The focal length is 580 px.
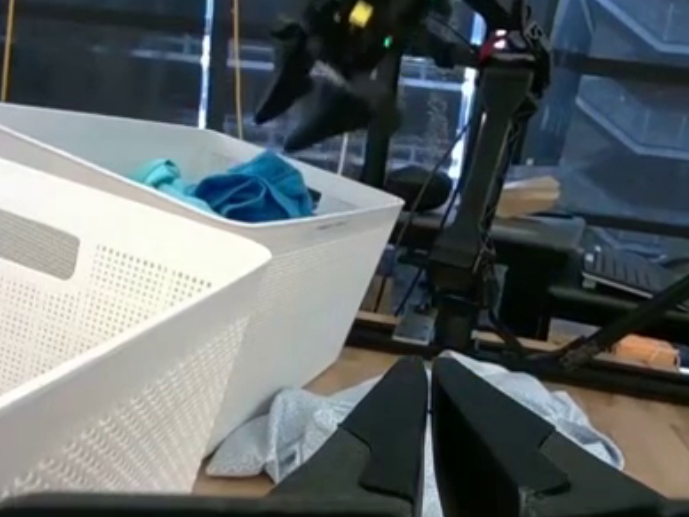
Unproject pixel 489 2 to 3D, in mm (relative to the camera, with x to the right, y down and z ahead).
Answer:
(168, -296, 674)

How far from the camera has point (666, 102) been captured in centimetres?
252.4

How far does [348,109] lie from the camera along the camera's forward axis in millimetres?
515

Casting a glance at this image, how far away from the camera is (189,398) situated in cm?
22.9

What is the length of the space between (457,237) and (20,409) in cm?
64.4

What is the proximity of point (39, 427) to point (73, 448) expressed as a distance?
0.079ft

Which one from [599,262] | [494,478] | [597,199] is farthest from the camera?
[597,199]

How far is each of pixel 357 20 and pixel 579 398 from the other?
1.675 ft

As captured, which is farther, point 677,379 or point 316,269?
point 677,379

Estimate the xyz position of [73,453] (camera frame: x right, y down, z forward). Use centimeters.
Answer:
(-7.0, 5.1, 14.8)

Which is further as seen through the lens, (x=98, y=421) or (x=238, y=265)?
(x=238, y=265)

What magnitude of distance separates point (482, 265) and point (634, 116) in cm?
223.9

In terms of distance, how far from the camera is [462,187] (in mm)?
727

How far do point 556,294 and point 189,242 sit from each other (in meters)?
0.823

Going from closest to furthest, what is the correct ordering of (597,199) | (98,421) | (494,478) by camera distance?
(494,478) → (98,421) → (597,199)

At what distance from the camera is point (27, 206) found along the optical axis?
0.313 meters

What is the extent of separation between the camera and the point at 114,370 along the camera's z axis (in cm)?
15.2

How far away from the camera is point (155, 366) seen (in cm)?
17.9

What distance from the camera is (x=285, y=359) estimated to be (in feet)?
1.777

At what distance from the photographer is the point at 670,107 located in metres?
2.523

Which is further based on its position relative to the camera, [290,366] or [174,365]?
[290,366]

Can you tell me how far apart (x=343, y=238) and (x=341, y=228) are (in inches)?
0.71

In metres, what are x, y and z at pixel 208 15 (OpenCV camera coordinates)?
(-0.624, -1.120, 2.716)
